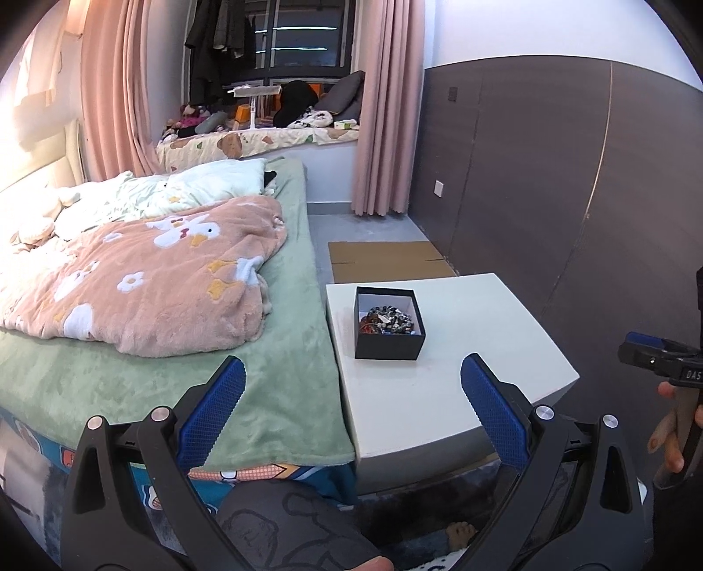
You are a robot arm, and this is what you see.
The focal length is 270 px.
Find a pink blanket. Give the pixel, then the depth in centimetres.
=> (145, 281), 41.8cm
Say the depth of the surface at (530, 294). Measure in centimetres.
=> Approximately 91.1cm.
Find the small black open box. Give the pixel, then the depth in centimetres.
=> (389, 323), 45.5cm
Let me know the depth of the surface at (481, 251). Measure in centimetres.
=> Approximately 123.1cm.
